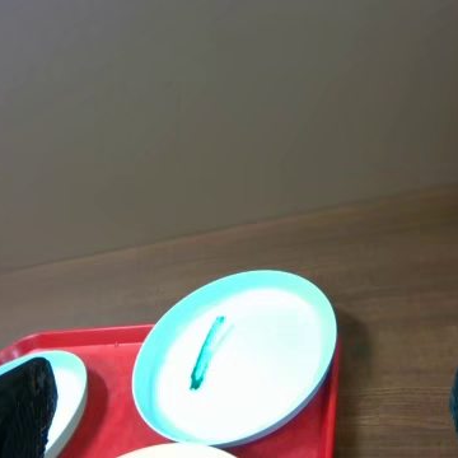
How far in the gripper's pointing direction does the red tray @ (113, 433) lie beyond the fingertips in cm?

16.7 cm

How much should the hand move in the plane perpendicular to the gripper's axis to point right at the red tray in cm?

11.7 cm to the left / 22.7 cm down

